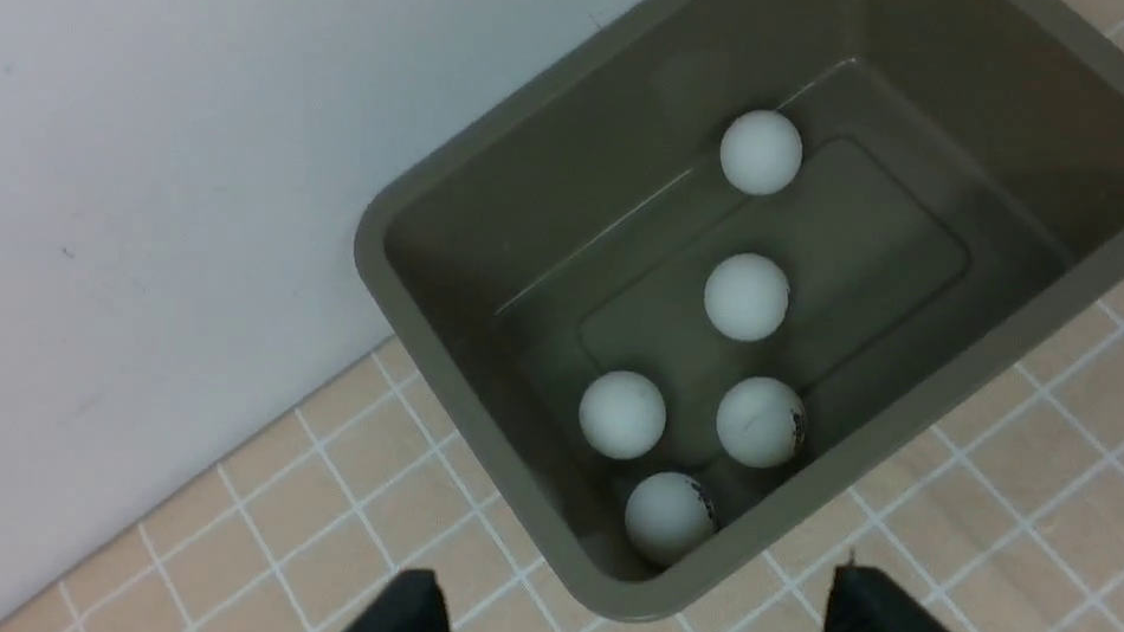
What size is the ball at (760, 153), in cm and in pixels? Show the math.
True size ~ 4.0 cm
Opposite edges: (760, 110), (760, 194)
Apparent size = 194 - 110 = 84 px
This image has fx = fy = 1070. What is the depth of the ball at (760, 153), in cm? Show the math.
Distance = focal length * true size / apparent size = 1070 * 4.0 / 84 = 51.0 cm
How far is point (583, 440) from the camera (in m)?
0.508
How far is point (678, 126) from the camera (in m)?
0.533
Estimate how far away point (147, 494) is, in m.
0.537
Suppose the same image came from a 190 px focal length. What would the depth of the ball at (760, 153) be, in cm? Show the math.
Distance = focal length * true size / apparent size = 190 * 4.0 / 84 = 9.0 cm
